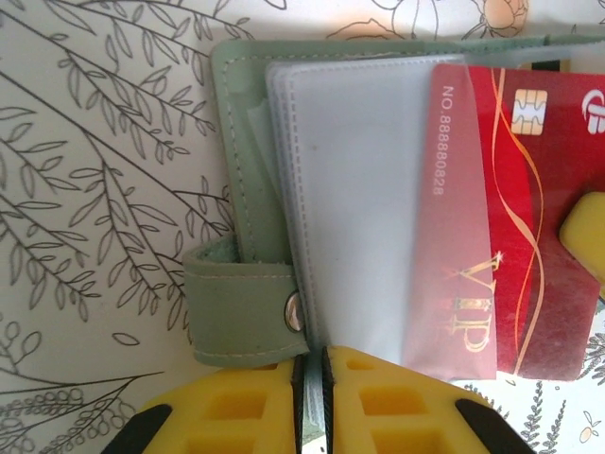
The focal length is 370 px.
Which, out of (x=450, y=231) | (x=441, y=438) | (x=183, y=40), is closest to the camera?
(x=441, y=438)

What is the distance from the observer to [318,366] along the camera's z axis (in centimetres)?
9.2

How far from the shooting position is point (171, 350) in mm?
86

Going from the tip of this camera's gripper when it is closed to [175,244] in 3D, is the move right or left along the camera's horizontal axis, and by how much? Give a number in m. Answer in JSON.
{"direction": "left", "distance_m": 0.031}

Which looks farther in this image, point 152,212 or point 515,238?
point 515,238

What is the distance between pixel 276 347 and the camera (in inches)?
3.19

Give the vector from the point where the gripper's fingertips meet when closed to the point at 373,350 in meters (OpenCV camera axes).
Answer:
(0.016, -0.002, 0.003)

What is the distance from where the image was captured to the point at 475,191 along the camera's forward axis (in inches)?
3.79

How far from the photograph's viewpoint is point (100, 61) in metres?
0.072

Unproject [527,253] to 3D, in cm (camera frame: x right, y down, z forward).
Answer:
(6.2, 0.7, 10.2)

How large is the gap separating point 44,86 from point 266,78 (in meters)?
0.043

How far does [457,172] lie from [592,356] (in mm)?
134

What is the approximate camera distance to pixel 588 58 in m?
0.108

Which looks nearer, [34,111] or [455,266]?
[34,111]

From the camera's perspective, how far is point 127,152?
0.076 metres

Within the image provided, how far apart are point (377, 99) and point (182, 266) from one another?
0.196 feet

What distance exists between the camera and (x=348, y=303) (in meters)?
0.092

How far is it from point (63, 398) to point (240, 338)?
0.040 m

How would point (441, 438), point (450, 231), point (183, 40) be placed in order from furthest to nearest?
point (450, 231)
point (183, 40)
point (441, 438)

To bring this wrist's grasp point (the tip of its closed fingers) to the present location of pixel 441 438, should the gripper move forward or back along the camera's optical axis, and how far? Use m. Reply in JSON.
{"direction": "back", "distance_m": 0.037}

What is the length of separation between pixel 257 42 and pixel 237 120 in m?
0.019

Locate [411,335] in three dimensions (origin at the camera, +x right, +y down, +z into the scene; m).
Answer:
(0.029, 0.030, 0.102)

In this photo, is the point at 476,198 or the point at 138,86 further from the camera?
the point at 476,198

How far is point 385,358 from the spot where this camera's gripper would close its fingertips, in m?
0.021

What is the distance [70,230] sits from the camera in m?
0.074

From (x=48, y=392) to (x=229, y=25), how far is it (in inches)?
3.46

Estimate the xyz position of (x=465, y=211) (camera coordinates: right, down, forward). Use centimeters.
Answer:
(4.2, -0.4, 9.7)
